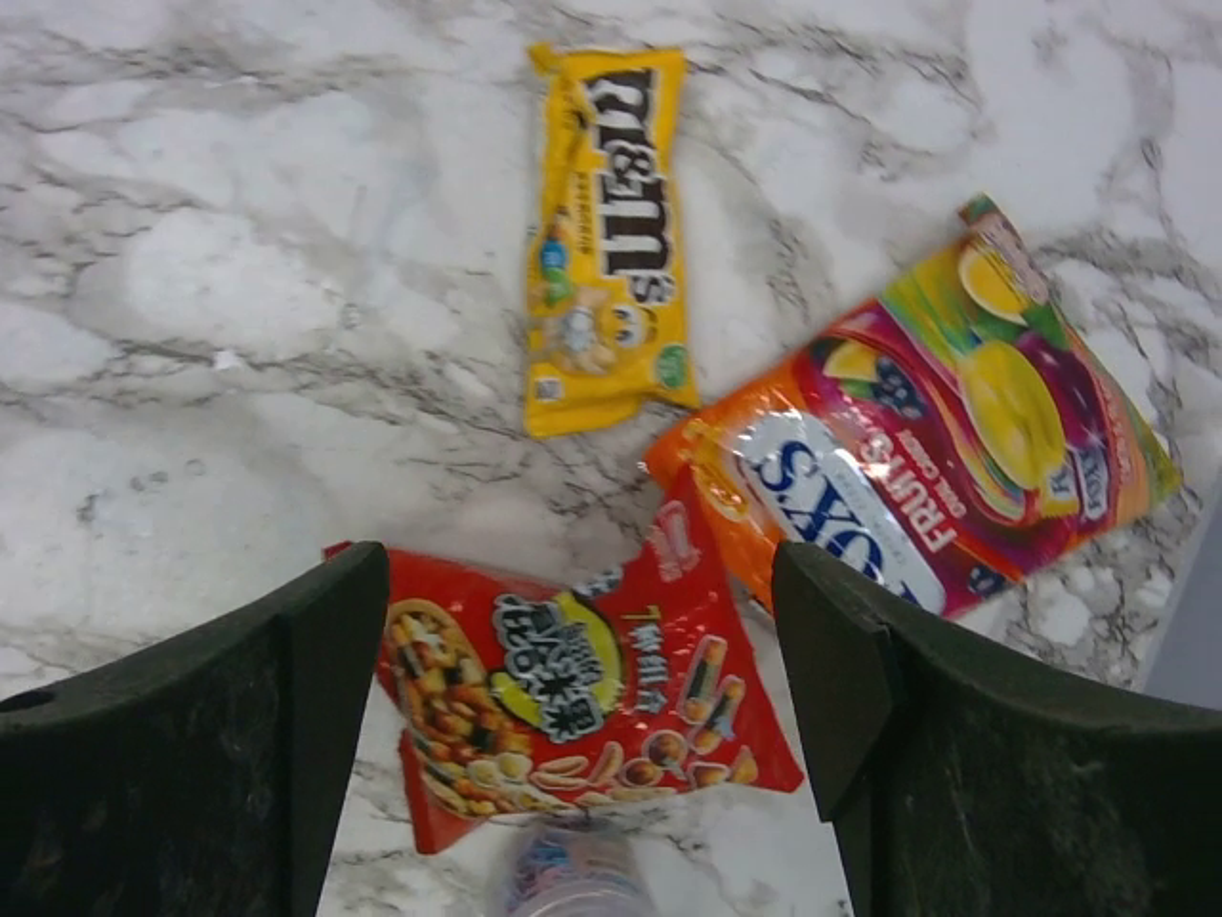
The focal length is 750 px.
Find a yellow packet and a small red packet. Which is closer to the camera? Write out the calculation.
Yellow packet: pixel (604, 266), depth ≈ 24.3 cm
Small red packet: pixel (600, 692), depth ≈ 21.8 cm
Compare the depths: 21.8 < 24.3
Closer to the camera: small red packet
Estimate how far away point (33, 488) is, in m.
0.241
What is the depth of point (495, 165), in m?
0.259
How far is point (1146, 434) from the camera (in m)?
0.274
